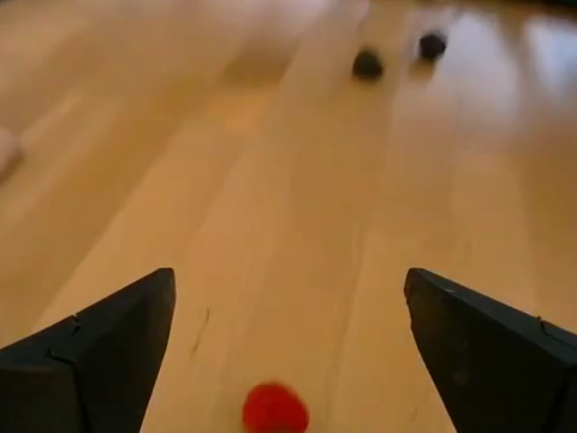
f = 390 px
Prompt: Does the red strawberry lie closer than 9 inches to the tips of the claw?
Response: Yes.

